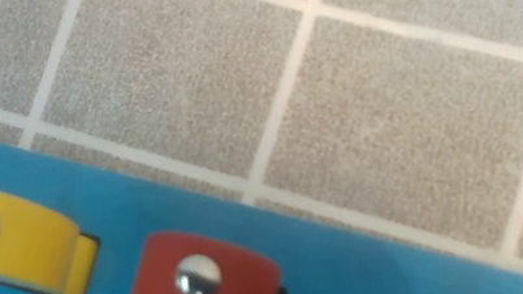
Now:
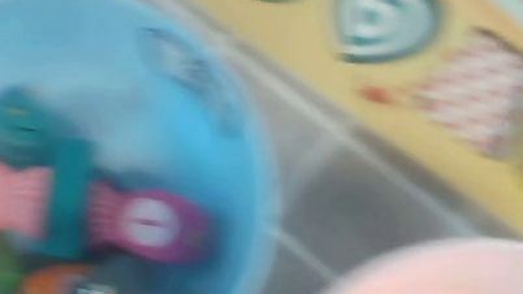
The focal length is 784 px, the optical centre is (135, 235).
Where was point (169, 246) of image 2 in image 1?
out of view
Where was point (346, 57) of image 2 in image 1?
out of view
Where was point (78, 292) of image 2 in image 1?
out of view
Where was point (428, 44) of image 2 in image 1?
out of view
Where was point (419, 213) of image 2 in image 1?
out of view
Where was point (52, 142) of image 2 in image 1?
out of view
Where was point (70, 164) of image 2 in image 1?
out of view
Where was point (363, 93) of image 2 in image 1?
out of view
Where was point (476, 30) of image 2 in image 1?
out of view
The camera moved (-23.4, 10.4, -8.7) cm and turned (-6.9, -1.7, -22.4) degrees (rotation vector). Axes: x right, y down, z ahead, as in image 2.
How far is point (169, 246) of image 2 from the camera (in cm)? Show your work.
Same point in image 1: out of view, so can't triangulate
Depth by eye ≈ 24.6 cm
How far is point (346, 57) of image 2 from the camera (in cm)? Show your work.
Same point in image 1: out of view, so can't triangulate
Depth by eye ≈ 25.8 cm
